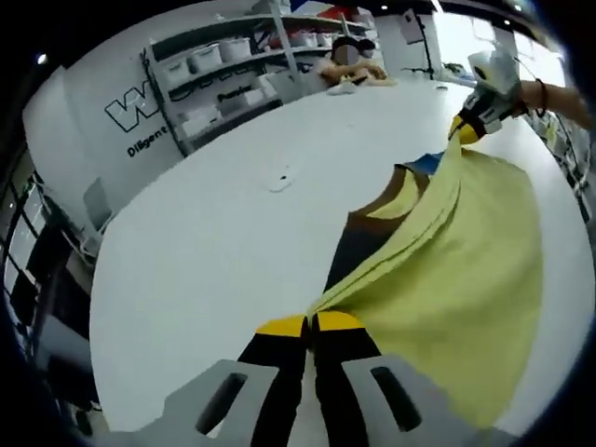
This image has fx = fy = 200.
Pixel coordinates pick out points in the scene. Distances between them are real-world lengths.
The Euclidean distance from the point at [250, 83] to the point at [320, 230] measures 254.0cm.
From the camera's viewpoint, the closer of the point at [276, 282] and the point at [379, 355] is the point at [379, 355].
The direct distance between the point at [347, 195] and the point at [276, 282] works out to 14.0cm.
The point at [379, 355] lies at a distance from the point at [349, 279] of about 7.4cm.
